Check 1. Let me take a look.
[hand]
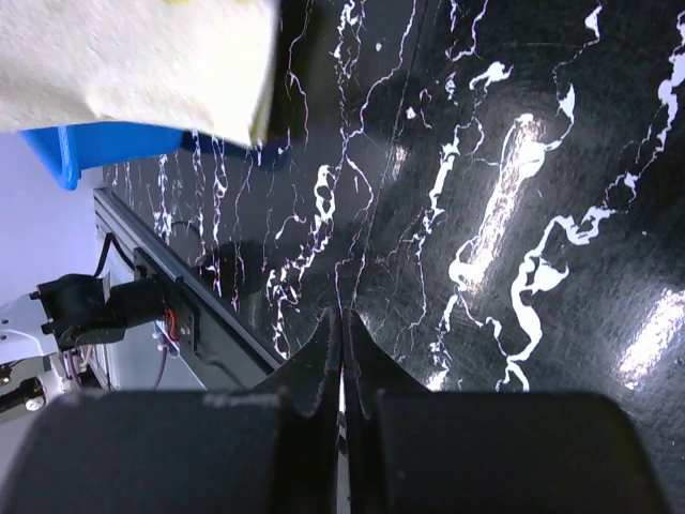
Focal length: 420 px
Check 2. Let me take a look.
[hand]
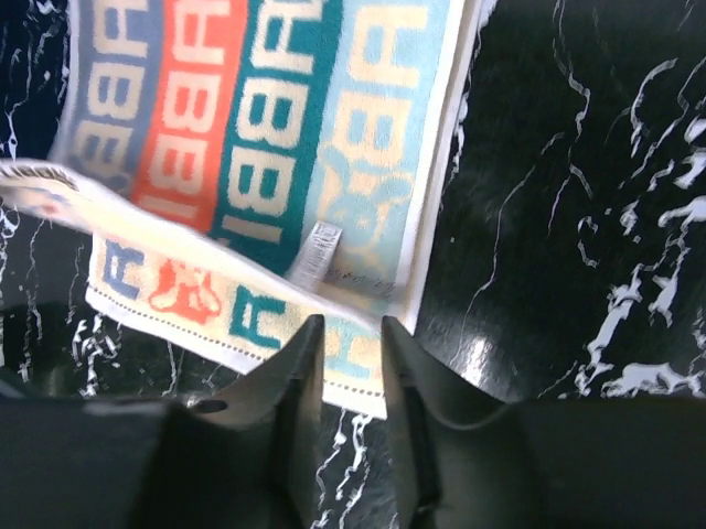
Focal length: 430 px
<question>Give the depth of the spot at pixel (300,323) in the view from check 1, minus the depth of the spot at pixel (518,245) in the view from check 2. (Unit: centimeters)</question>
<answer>17 cm.</answer>
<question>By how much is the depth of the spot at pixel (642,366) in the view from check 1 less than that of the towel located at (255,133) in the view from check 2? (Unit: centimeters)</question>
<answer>6 cm.</answer>
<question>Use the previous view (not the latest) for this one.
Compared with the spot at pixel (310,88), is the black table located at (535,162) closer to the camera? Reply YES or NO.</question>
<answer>YES.</answer>
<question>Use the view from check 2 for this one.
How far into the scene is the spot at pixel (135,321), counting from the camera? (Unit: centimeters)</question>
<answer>About 31 cm.</answer>
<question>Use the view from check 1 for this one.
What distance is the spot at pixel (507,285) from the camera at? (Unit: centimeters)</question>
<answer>About 24 cm.</answer>
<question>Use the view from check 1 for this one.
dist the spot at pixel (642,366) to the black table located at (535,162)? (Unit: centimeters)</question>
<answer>About 11 cm.</answer>
